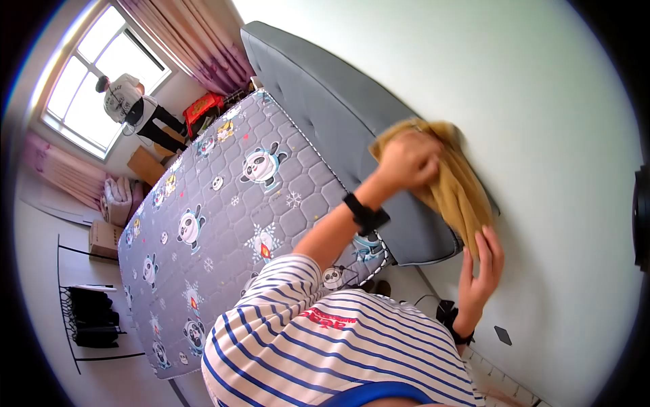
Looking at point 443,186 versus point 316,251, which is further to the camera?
point 316,251

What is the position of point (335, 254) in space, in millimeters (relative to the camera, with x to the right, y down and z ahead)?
(6, 66, 375)

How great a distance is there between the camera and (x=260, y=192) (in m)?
1.06

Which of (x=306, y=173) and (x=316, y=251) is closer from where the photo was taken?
(x=316, y=251)

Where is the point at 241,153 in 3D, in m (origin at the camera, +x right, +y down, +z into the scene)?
(-0.557, -0.403, 1.162)

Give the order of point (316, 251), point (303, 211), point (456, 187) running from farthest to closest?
point (303, 211) > point (316, 251) > point (456, 187)

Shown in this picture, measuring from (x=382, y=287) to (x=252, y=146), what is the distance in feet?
3.94

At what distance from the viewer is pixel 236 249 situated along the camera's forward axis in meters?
1.01

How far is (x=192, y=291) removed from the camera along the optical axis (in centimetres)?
100.5

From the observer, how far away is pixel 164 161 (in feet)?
7.10

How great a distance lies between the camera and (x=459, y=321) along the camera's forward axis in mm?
285

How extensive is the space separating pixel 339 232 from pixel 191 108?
2480mm

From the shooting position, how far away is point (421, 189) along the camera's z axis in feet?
1.13

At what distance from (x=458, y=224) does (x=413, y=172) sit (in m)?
0.11

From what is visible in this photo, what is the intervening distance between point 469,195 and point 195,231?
135.7cm

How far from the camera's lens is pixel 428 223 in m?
0.39

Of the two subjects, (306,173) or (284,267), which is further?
(306,173)

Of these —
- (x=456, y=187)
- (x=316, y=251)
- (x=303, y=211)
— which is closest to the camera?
(x=456, y=187)

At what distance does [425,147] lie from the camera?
1.040ft

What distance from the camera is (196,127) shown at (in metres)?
1.76

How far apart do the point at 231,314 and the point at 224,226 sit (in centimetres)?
99.7

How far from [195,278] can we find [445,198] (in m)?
1.31

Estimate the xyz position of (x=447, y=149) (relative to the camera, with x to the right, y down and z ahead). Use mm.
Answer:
(222, -131, 339)
